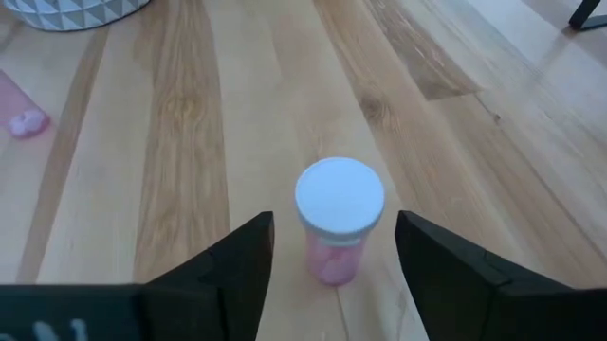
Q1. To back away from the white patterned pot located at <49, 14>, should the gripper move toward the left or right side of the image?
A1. right

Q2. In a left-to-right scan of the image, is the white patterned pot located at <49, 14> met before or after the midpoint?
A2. before

